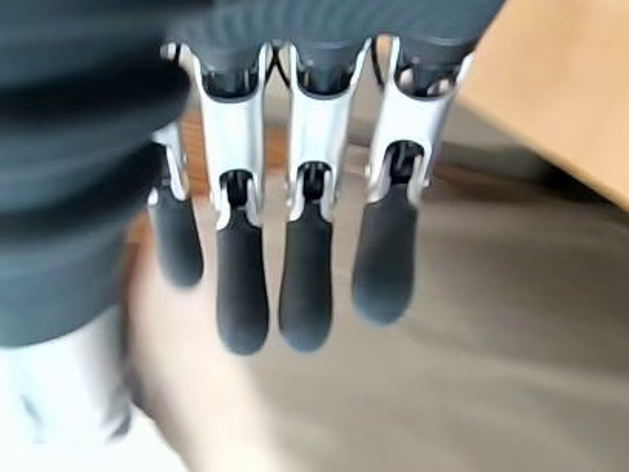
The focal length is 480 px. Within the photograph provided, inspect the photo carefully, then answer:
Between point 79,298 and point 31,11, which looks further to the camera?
point 79,298

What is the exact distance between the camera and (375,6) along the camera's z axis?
7.5cm

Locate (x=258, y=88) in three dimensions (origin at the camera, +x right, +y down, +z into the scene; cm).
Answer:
(-1.4, -3.7, 12.4)

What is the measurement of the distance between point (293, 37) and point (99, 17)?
0.113ft

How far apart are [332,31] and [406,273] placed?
0.233ft

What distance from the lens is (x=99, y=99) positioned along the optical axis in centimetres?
5.8

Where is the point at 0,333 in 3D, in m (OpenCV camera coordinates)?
(-0.066, 0.021, 0.094)

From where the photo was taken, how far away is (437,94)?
0.385 ft

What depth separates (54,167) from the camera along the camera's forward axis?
2.39 inches

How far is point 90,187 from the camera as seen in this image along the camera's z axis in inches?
2.91

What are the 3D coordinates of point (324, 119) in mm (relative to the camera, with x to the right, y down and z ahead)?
(2, -29, 127)

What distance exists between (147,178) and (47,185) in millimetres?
19

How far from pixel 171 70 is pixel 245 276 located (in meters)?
0.079

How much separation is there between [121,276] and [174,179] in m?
0.044

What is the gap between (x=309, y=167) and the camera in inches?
5.42

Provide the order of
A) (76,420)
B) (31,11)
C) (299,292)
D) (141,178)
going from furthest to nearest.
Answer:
(76,420) → (299,292) → (141,178) → (31,11)

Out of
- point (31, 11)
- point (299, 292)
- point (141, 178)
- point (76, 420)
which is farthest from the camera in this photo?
point (76, 420)

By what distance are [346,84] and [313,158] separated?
2.2cm

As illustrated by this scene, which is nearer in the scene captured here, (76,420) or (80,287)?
(80,287)

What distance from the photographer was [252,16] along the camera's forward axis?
0.070 metres

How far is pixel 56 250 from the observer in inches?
3.05

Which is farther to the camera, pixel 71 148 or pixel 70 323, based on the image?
pixel 70 323

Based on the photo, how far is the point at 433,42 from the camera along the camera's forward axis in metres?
0.090
